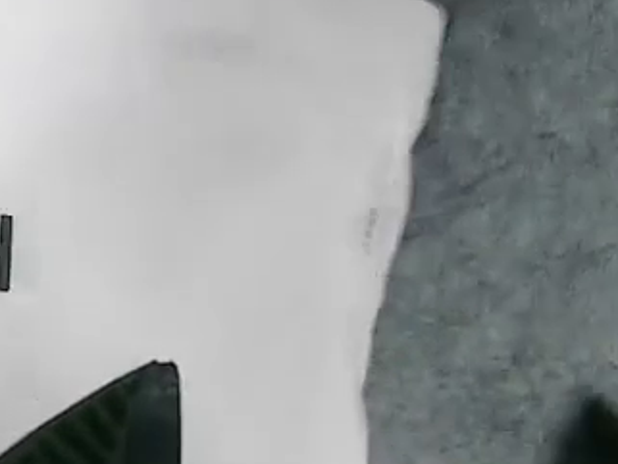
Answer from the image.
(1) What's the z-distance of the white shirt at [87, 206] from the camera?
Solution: The camera is 21 centimeters from the white shirt at [87, 206].
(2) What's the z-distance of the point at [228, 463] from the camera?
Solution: The camera is 23 centimeters from the point at [228, 463].
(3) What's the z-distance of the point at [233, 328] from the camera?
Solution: The camera is 22 centimeters from the point at [233, 328].
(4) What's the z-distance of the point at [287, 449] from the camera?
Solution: The camera is 23 centimeters from the point at [287, 449].
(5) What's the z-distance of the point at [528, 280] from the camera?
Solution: The camera is 23 centimeters from the point at [528, 280].
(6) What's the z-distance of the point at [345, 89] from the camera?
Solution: The camera is 21 centimeters from the point at [345, 89].
